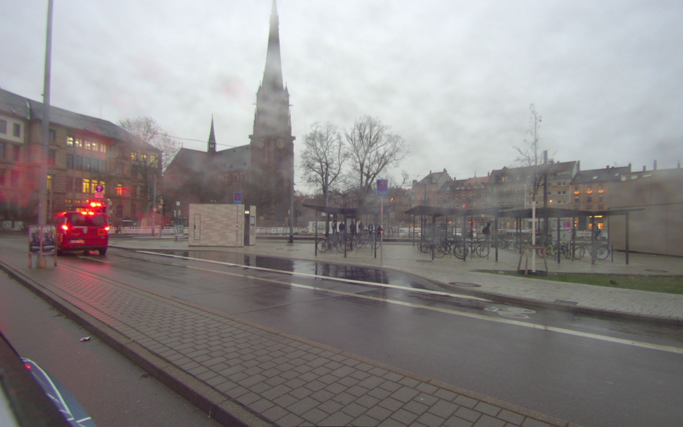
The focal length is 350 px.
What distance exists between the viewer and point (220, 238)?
76.6 feet

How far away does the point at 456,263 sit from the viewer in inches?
630

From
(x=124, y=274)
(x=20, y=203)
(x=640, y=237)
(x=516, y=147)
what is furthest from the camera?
(x=20, y=203)

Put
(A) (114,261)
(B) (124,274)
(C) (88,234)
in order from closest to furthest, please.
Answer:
(B) (124,274)
(A) (114,261)
(C) (88,234)

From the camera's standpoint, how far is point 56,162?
6725 cm

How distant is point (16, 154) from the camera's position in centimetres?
6632

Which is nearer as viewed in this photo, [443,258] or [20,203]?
[443,258]

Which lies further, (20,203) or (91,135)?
(91,135)

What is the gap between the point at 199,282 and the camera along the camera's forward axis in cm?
2314

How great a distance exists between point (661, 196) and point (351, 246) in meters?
18.0

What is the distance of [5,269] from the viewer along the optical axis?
419 inches

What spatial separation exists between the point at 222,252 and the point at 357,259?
10.7 m

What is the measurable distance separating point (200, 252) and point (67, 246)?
6.13 m

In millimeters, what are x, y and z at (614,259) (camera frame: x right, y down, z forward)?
(14413, 2367, 18415)

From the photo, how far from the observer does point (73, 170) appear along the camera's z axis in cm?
7097

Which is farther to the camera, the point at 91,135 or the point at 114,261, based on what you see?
the point at 91,135

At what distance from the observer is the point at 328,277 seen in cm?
2216

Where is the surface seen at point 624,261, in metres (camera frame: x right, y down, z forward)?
(14.04, 2.32, 17.31)

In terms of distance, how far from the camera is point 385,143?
63.0m

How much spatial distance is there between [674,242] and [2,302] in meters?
27.7

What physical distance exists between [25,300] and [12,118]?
75742 millimetres

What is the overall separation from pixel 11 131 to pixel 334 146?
56.9 metres

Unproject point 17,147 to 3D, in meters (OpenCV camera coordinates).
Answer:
(-56.24, -11.18, 62.62)
